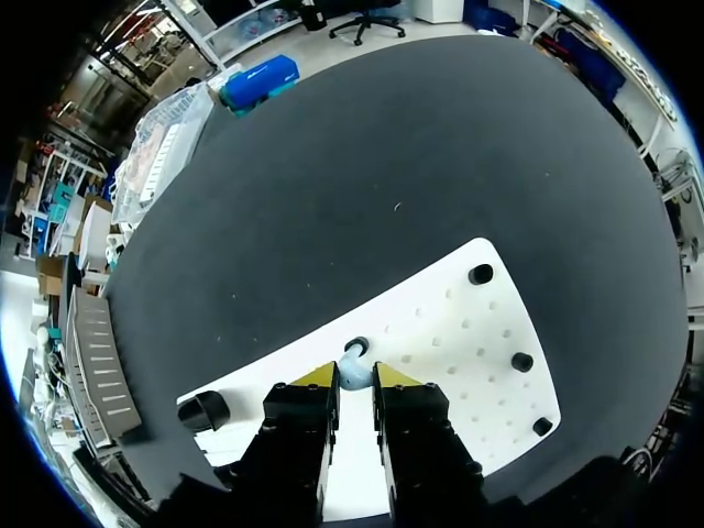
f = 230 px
The estimated depth of the small pale blue earbud seen at (352, 369) from the camera is 0.095 meters.
The z-distance from the camera to pixel (494, 406) is 0.109 meters.
Seen from the camera, the black socket seen at (359, 341) lies at a depth of 0.121 meters.
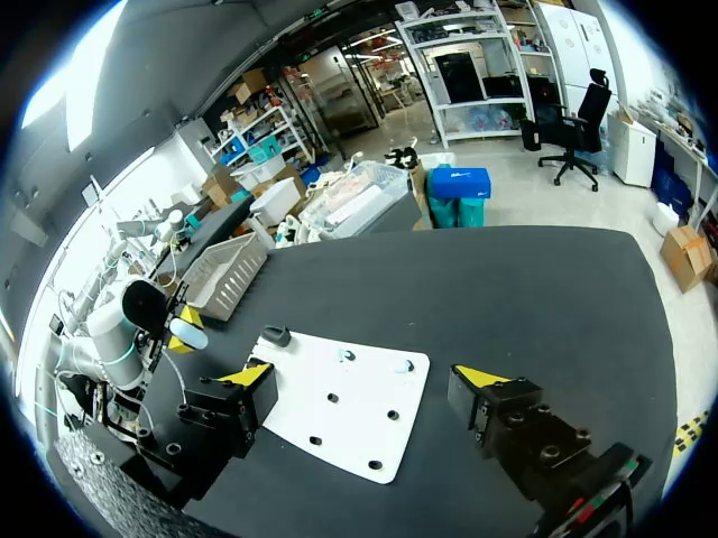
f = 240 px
The estimated depth of the case seen at (187, 332) from the camera is 0.217 meters.
The z-distance from the camera to the board seen at (370, 432) is 0.222 meters.
Seen from the camera, pixel (490, 150) lies at a depth of 2.133 meters.
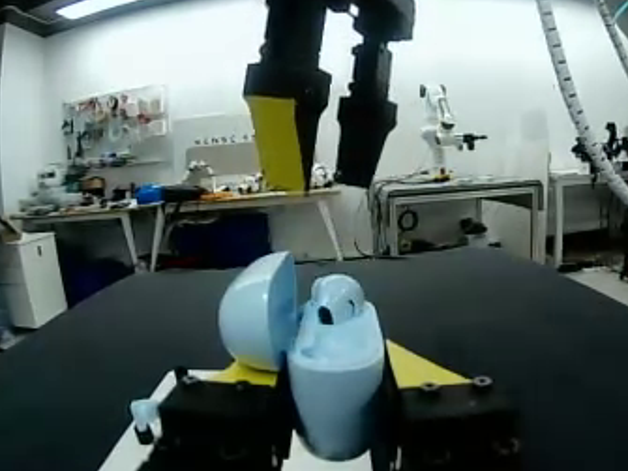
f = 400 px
The estimated depth of the light blue plastic earbud case seen at (336, 379) from the camera is 0.083 meters.
The z-distance from the camera to pixel (420, 304) is 0.451 meters.
Seen from the camera, pixel (563, 353) lies at a depth of 0.280 meters.
